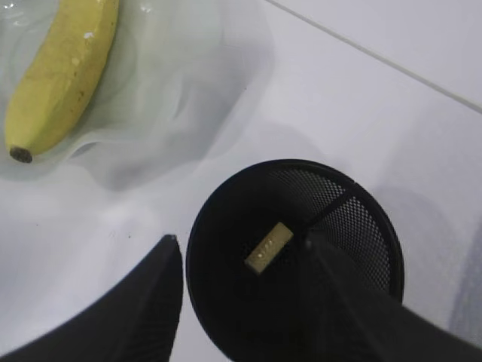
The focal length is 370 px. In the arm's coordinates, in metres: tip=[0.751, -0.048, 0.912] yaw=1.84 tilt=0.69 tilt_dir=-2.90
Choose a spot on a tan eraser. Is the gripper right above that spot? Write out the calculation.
Tan eraser: pixel (269, 247)
Spot straight below the gripper: (231, 254)
Offset right in the picture ~ 0.023 m
Offset up in the picture ~ 0.004 m
Picture right, in the arm's axes = (cos(yaw), sin(yaw)) = (cos(1.84), sin(1.84)) = (-0.266, 0.964)
Picture up, in the arm's axes = (-sin(yaw), cos(yaw)) = (-0.964, -0.266)
Move = offset right * picture right + offset up * picture up = 0.023 * (-0.266, 0.964) + 0.004 * (-0.964, -0.266) = (-0.010, 0.021) m
New position = tip + move = (0.751, -0.048) + (-0.010, 0.021) = (0.741, -0.027) m
Length of the move = sqrt((-0.010)**2 + 0.021**2) = 0.023 m
Lined up (within 0.02 m)? 0.023 >= 0.02, so no
